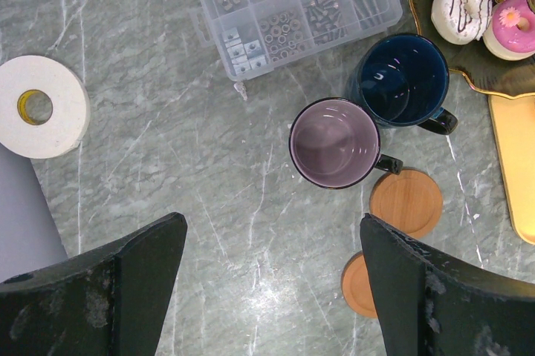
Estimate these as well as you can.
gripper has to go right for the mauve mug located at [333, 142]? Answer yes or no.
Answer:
Yes.
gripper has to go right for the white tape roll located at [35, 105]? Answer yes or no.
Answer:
No.
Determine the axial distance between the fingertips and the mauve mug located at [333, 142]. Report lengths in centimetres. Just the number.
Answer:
20.3
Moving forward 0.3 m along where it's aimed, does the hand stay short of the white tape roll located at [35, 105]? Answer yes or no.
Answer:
No.
